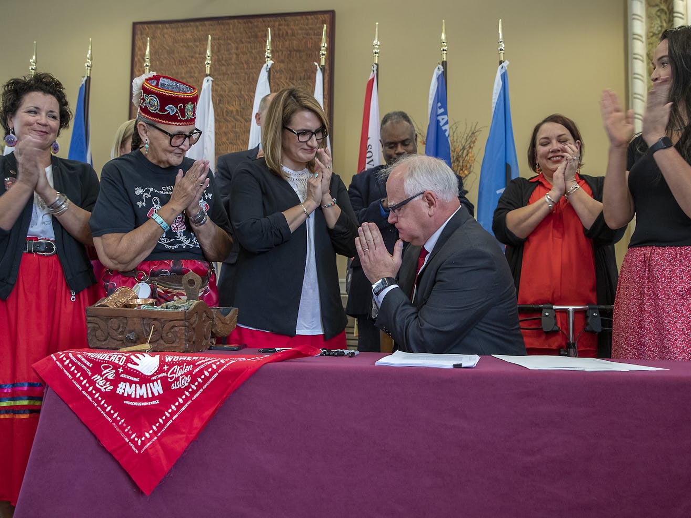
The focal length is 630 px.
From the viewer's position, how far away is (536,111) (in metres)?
5.21

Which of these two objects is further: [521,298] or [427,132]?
[427,132]

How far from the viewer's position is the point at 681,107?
84.6 inches

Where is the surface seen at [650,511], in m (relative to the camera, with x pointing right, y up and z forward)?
(0.64, -0.53, 1.31)

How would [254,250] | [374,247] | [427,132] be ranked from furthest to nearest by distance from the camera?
1. [427,132]
2. [254,250]
3. [374,247]

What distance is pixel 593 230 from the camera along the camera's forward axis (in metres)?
2.73

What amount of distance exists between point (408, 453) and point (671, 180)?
1281mm

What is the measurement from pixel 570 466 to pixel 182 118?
1794mm

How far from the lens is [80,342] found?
93.8 inches

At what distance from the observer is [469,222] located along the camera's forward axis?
218 centimetres

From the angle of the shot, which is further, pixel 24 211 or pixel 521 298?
pixel 521 298

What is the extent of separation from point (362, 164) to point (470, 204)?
4.97 feet

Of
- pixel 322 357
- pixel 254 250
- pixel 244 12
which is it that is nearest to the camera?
pixel 322 357

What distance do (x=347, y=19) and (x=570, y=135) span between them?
10.2 feet

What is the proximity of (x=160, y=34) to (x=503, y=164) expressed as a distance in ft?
11.4

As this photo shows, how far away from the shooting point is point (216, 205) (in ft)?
8.54

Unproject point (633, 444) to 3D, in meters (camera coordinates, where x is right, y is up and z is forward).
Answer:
(0.61, -0.39, 1.34)

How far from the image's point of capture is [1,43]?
20.5ft

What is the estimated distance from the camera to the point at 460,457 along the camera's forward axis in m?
1.40

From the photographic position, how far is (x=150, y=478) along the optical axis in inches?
58.6

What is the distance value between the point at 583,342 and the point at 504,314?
2.91ft

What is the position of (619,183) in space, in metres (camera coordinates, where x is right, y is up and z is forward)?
(0.99, 0.27, 2.27)

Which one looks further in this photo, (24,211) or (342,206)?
(342,206)
